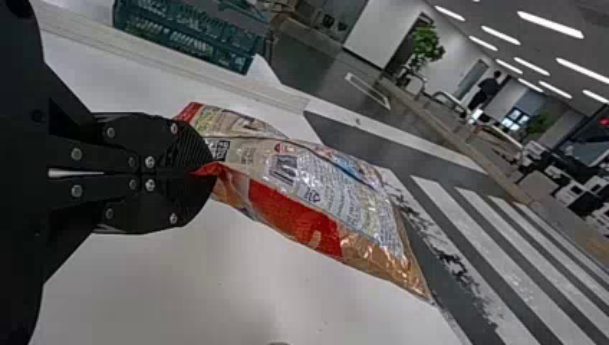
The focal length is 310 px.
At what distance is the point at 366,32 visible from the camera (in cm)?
1012.4

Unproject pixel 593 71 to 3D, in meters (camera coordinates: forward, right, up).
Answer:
(6.590, 6.048, 2.128)

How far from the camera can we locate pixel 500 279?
249.3 cm

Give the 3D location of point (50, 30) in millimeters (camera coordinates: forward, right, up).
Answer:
(541, -451, 245)

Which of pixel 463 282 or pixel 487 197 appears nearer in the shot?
pixel 463 282

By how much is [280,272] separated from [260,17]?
609mm

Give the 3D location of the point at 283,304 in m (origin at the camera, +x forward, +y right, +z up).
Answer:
(0.327, -0.027, -0.140)

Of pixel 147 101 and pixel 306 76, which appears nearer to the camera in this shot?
pixel 147 101

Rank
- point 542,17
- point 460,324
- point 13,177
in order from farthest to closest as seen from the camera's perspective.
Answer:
point 542,17 > point 460,324 > point 13,177

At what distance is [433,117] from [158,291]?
25.014 feet

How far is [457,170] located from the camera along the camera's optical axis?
189.67 inches

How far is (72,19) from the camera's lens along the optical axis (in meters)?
0.548

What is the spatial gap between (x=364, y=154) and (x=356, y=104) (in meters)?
1.980

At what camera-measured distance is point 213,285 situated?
0.303 metres

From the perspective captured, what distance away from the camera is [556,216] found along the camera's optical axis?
562.3 cm

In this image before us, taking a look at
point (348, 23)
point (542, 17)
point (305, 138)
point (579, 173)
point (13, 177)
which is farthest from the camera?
point (348, 23)

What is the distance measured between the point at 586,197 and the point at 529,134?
4824mm

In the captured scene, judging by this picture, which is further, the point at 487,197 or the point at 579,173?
the point at 579,173

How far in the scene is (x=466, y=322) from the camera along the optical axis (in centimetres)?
180.2

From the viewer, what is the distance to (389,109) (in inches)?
239.53

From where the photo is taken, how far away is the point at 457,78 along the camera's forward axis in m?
10.481

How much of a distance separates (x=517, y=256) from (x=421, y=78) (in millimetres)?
6430

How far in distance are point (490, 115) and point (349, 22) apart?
19.733 feet
